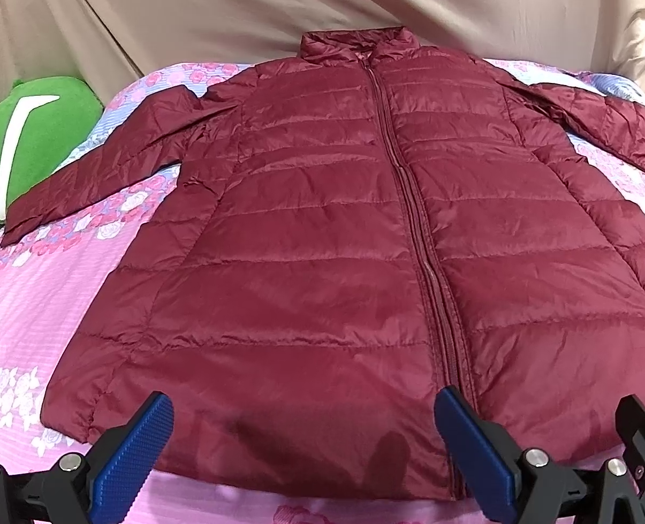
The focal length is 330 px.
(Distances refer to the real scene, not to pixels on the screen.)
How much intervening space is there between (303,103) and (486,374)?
0.371 metres

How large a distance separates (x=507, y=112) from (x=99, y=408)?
0.500m

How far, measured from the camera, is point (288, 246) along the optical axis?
22.0 centimetres

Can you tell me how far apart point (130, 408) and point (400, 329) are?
149 millimetres

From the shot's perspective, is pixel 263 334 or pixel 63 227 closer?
pixel 263 334

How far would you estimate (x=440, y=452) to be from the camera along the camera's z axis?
0.116 metres

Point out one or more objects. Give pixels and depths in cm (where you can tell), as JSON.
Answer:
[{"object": "green plush cushion", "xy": [20, 146]}, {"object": "beige sheet", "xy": [250, 7]}, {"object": "dark red quilted jacket", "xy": [357, 269], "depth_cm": 19.8}]

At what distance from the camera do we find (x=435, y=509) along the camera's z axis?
11.0 centimetres

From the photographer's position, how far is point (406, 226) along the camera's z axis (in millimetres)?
224

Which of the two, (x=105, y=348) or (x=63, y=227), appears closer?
(x=105, y=348)

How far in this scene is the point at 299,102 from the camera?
0.390 metres

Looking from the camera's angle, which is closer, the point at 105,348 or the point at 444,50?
the point at 105,348

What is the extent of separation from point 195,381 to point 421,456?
11.3 centimetres

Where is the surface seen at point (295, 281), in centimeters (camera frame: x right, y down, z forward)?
(-1.6, 1.2, 19.5)

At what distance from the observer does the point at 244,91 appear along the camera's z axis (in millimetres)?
450

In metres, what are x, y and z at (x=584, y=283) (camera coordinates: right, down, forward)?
(0.173, 0.008, 0.166)

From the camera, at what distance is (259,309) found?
181 mm

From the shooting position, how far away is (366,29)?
465 millimetres
